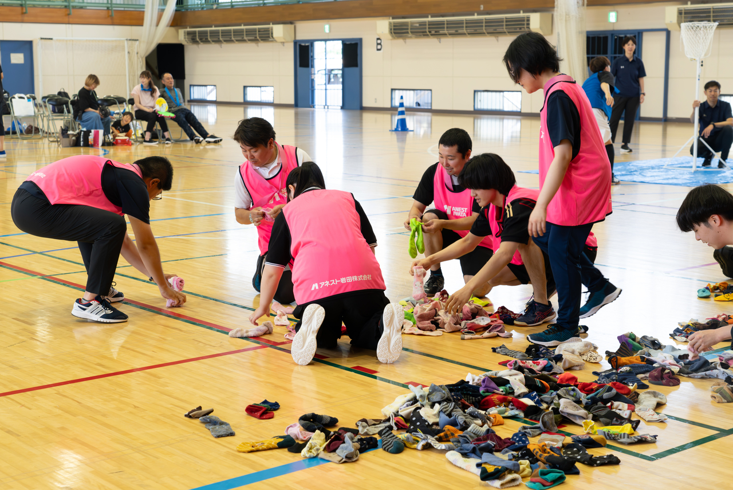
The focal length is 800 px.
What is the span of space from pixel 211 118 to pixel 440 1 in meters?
7.30

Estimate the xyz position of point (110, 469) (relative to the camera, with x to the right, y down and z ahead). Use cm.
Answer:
(-77, 68, 240)

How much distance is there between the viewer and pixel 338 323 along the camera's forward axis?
3.58 m

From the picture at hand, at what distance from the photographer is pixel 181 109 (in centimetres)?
1508

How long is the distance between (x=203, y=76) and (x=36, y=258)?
86.0ft

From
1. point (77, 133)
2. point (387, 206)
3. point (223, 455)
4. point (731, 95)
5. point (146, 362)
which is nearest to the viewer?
point (223, 455)

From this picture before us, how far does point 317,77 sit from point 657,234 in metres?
22.0

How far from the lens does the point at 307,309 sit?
3291 mm

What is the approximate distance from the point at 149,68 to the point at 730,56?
20582 mm

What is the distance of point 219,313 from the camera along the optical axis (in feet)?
14.1

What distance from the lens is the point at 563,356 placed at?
341 centimetres

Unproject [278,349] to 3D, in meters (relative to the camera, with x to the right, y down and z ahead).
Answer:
(-0.40, 0.48, 3.66)

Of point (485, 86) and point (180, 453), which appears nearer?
point (180, 453)

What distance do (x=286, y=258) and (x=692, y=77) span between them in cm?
1772

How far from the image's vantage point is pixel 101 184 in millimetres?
4207

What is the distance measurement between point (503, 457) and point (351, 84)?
24626mm

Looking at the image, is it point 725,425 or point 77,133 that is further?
point 77,133

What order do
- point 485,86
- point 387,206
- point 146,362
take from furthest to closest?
point 485,86
point 387,206
point 146,362

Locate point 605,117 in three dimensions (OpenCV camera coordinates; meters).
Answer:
(2.73, -1.46, 9.12)

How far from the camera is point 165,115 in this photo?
1467cm

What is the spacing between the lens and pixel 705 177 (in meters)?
9.80

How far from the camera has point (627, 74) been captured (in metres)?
13.5

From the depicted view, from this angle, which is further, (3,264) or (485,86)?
(485,86)
